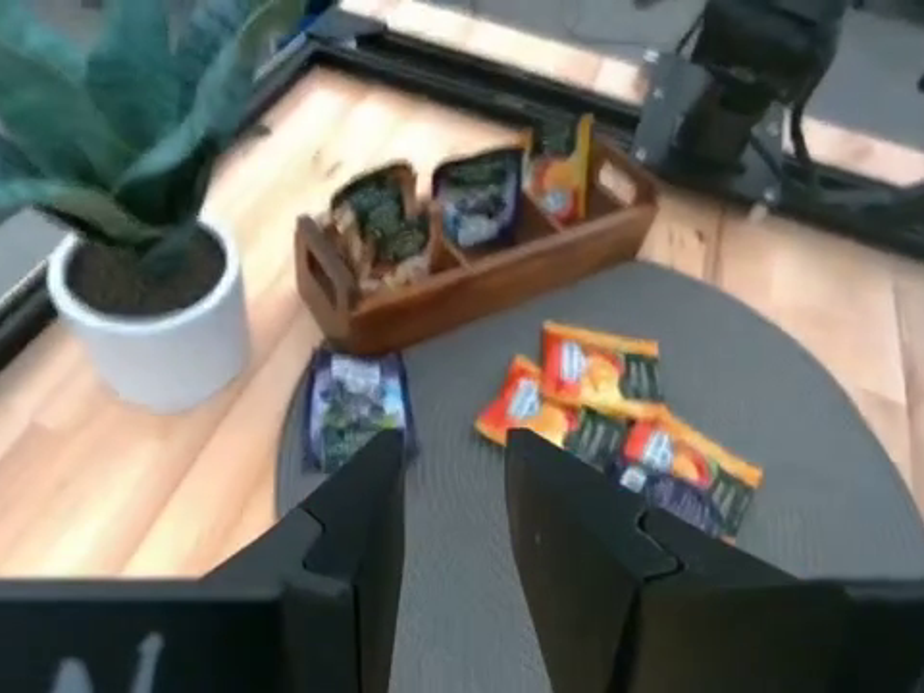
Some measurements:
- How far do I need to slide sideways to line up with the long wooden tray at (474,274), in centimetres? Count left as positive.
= -3.3
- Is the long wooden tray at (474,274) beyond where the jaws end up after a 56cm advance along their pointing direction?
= No
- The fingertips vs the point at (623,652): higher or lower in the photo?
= Higher
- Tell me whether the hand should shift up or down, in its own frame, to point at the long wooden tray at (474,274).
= down
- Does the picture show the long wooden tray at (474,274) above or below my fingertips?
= Above
